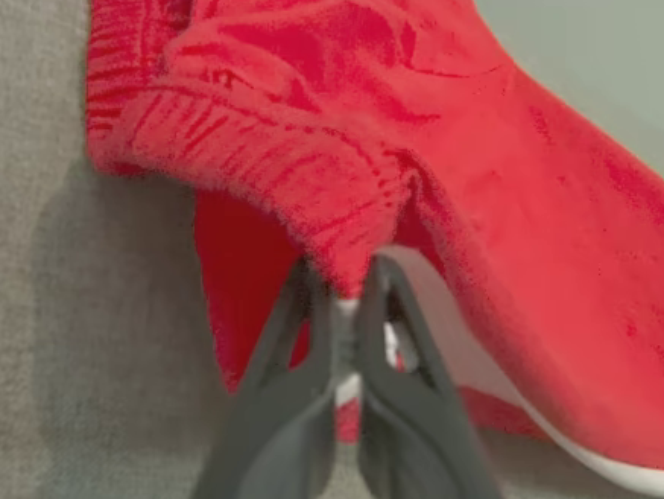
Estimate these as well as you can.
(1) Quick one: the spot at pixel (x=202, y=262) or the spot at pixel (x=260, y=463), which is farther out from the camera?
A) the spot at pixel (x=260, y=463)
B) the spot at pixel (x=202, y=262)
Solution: B)
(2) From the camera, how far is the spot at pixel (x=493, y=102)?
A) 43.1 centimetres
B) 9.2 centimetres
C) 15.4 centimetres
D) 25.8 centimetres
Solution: D)
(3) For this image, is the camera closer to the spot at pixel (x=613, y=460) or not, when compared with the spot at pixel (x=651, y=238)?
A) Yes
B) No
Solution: A)
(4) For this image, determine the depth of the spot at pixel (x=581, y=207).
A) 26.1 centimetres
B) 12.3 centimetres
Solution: A)
